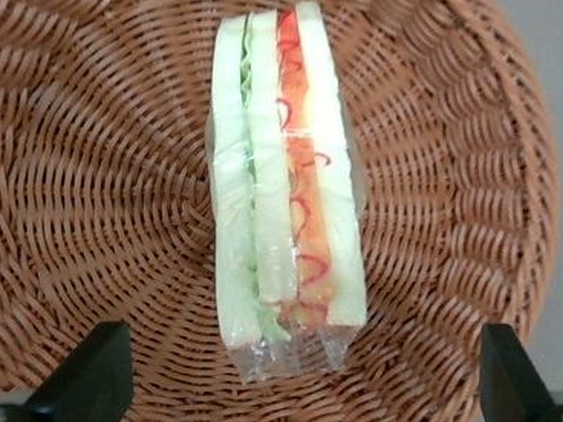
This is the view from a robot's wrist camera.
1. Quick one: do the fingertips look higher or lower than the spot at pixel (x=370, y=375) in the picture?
higher
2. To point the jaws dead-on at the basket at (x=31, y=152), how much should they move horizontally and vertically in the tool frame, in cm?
14.4 cm left, 2.7 cm up
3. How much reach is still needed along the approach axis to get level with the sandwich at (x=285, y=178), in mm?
about 48 mm
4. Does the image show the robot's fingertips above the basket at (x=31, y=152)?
no
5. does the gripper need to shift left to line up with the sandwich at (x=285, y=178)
yes
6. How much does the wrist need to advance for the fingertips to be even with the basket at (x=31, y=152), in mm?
about 130 mm
